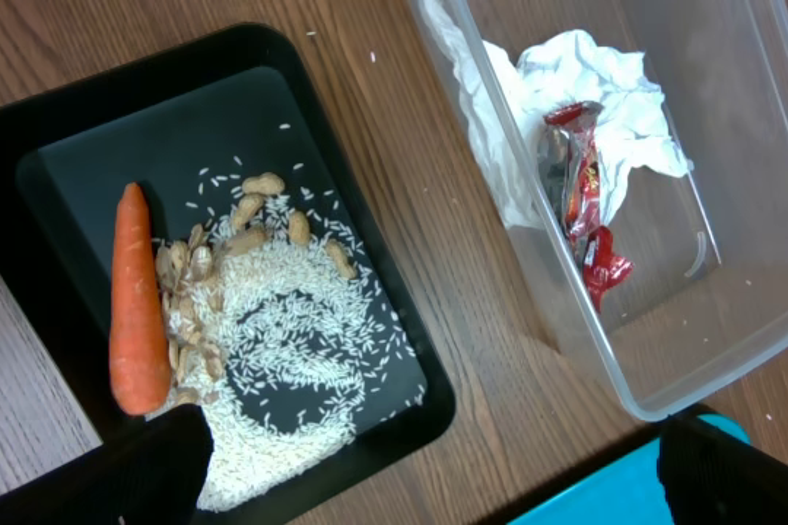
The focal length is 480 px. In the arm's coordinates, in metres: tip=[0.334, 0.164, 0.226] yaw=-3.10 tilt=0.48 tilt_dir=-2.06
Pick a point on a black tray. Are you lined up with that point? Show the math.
Black tray: pixel (47, 253)
Spot straight below the gripper: (347, 298)
Offset right in the picture ≈ -0.173 m
Offset up in the picture ≈ 0.029 m
Picture right, in the arm's axes = (cos(yaw), sin(yaw)) = (cos(-3.10), sin(-3.10)) = (-0.999, -0.042)
Picture up, in the arm's axes = (-sin(yaw), cos(yaw)) = (0.042, -0.999)
Move = offset right × picture right + offset up × picture up = -0.173 × (-0.999, -0.042) + 0.029 × (0.042, -0.999) = (0.174, -0.022) m
New position = tip + move = (0.334, 0.164) + (0.174, -0.022) = (0.508, 0.142) m
Length of the move = √(0.174² + (-0.022)²) = 0.175 m
Lined up (within 0.02 m)? 0.175 ≥ 0.02, so no
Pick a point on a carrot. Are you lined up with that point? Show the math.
Carrot: pixel (140, 372)
Spot straight below the gripper: (347, 298)
Offset right in the picture ≈ -0.119 m
Offset up in the picture ≈ -0.038 m
Picture right, in the arm's axes = (cos(yaw), sin(yaw)) = (cos(-3.10), sin(-3.10)) = (-0.999, -0.042)
Picture up, in the arm's axes = (-sin(yaw), cos(yaw)) = (0.042, -0.999)
Move = offset right × picture right + offset up × picture up = -0.119 × (-0.999, -0.042) + (-0.038) × (0.042, -0.999) = (0.117, 0.043) m
New position = tip + move = (0.334, 0.164) + (0.117, 0.043) = (0.451, 0.207) m
Length of the move = √(0.117² + 0.043²) = 0.125 m
Lined up (within 0.02 m)? 0.125 ≥ 0.02, so no
